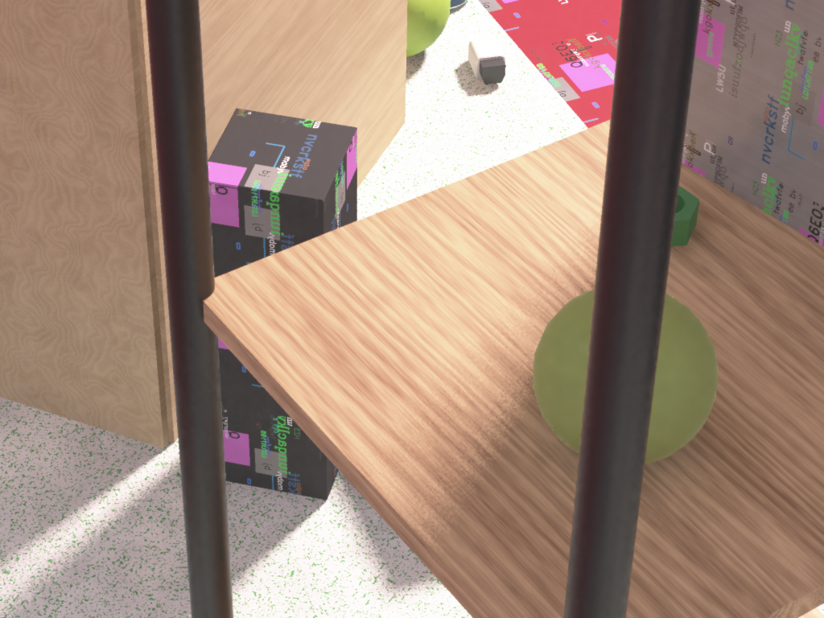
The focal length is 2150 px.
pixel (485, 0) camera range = 3.35 meters
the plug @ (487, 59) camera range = 1.52 meters
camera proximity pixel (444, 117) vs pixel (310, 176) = pixel (310, 176)
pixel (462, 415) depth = 0.81 meters
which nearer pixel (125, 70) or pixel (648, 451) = pixel (648, 451)
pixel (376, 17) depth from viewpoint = 1.38 meters
